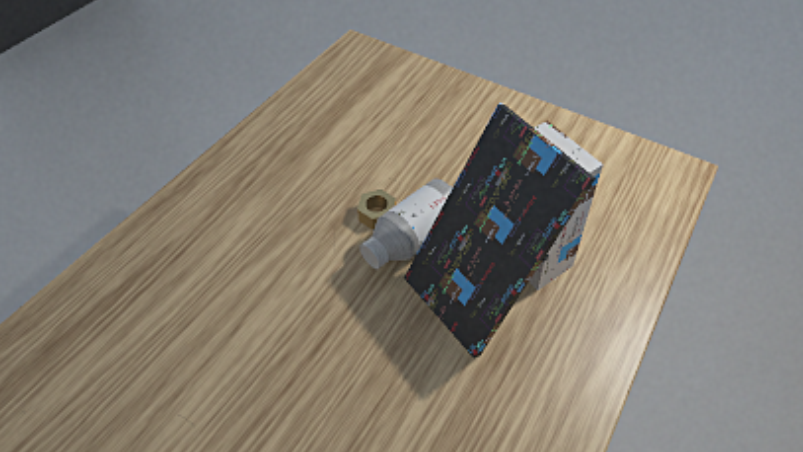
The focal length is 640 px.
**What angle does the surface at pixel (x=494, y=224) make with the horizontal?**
around 59 degrees

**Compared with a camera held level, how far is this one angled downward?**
around 51 degrees

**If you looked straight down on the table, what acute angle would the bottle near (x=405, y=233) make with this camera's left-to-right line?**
around 43 degrees

